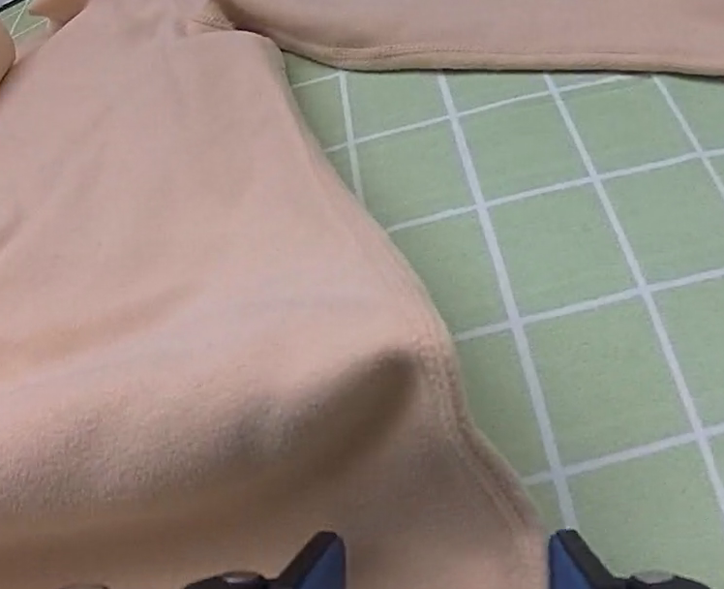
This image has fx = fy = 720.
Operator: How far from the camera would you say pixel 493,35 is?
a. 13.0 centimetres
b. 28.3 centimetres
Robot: b
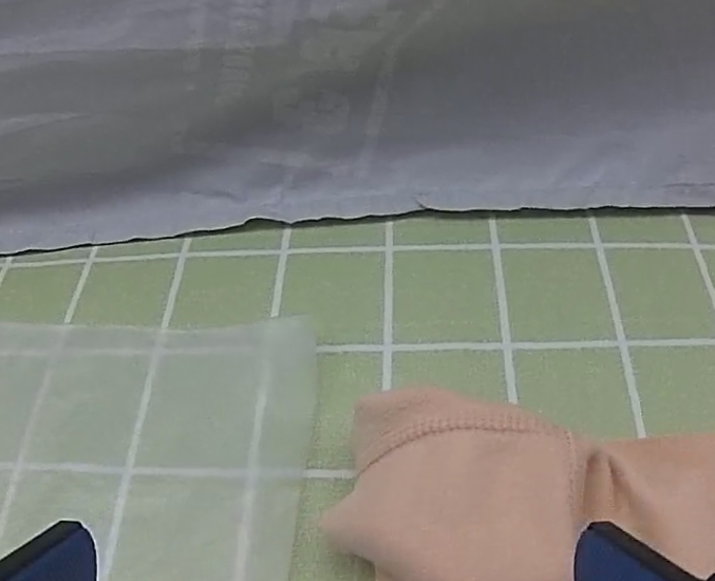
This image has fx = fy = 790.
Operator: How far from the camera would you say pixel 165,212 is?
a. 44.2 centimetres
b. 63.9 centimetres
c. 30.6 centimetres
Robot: c
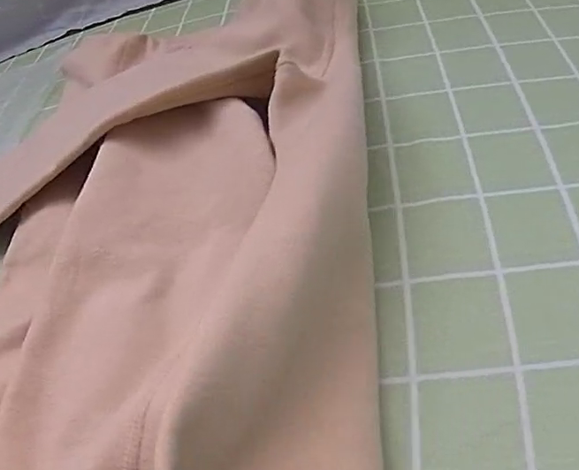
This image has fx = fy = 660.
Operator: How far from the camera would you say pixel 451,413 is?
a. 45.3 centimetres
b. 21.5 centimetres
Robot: b
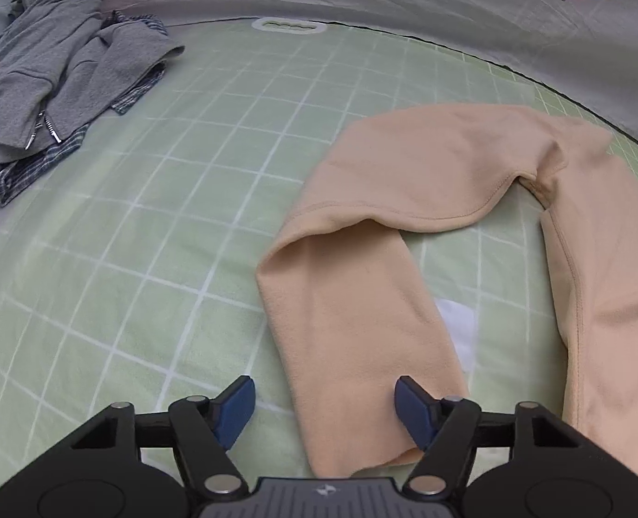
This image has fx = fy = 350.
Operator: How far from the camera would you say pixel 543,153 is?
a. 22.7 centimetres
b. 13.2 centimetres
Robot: a
